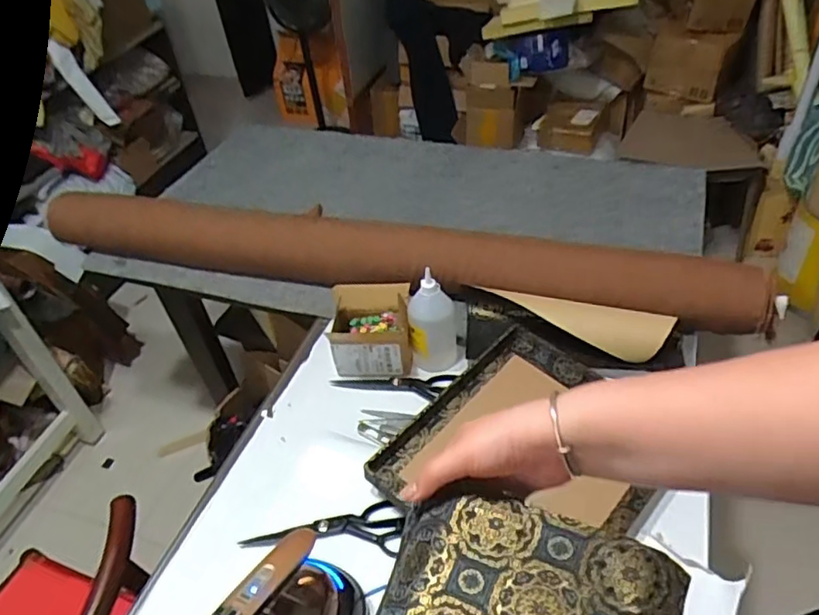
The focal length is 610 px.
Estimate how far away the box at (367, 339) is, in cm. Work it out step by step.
Edge pixels: (370, 284), (370, 378)
Actual span ≈ 16.2 cm
Span in pixels = 378 - 284 = 94 px
Depth = focal length × actual span / span in pixels = 610 × 16.2 / 94 = 105.1 cm
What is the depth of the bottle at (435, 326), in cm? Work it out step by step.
Edge pixels: (428, 266), (434, 372)
Actual span ≈ 17.9 cm
Span in pixels = √((434 - 428)² + (372 - 266)²) = 106 px
Depth = focal length × actual span / span in pixels = 610 × 17.9 / 106 = 103.0 cm
